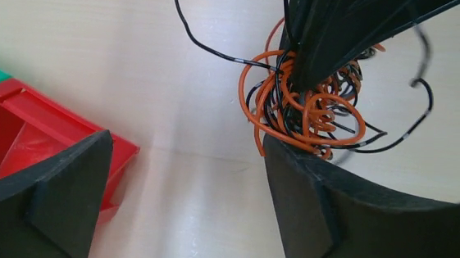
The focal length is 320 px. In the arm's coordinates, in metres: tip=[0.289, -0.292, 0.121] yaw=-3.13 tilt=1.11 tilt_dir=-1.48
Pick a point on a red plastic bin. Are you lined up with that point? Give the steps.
Red plastic bin: at (5, 128)
Where the gripper would land if lowered straight down: (213, 151)
Error right in the picture ≈ -0.164 m
Error up in the picture ≈ 0.018 m
Picture right, in the arm's axes = (cos(yaw), sin(yaw)) = (cos(-3.13), sin(-3.13)) = (-1.000, -0.012)
Picture up, in the arm's axes = (-sin(yaw), cos(yaw)) = (0.012, -1.000)
Move = error right × picture right + error up × picture up = -0.164 × (-1.000, -0.012) + 0.018 × (0.012, -1.000) = (0.164, -0.016) m
Target = tip + move = (0.289, -0.292) + (0.164, -0.016) = (0.453, -0.308) m
Length of the move = √(0.164² + (-0.016)²) = 0.165 m
Lined up (within 0.02 m)? 0.165 ≥ 0.02, so no
